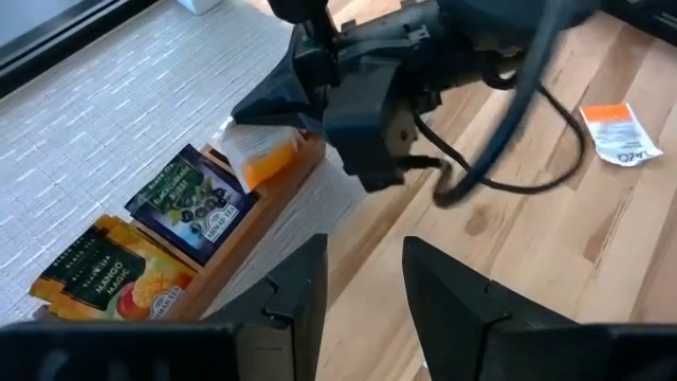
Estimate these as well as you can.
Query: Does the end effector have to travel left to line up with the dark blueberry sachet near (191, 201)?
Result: Yes.
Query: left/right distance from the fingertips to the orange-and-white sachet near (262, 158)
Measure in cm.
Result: Left by 7.5 centimetres.
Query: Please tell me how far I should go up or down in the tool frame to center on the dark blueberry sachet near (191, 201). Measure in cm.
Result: Down by 4.2 centimetres.
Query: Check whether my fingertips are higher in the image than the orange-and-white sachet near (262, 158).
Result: No.
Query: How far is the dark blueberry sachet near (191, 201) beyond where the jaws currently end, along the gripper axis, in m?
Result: 0.153 metres.
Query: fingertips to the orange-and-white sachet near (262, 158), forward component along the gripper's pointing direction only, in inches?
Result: 7.0 inches.
